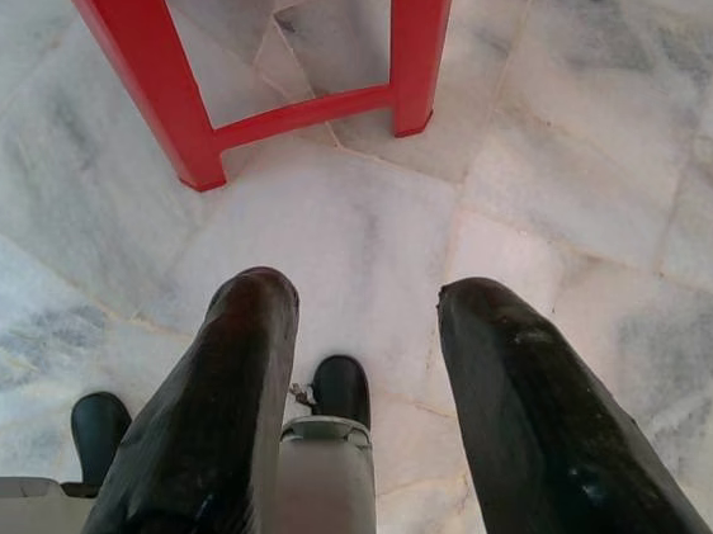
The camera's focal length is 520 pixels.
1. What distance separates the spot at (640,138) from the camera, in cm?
70.4 cm
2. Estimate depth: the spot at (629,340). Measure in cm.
67.3 cm
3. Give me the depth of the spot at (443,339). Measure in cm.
10.3 cm
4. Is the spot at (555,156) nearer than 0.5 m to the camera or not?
no
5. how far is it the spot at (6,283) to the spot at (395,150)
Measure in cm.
53.7 cm
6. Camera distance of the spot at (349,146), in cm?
67.8 cm
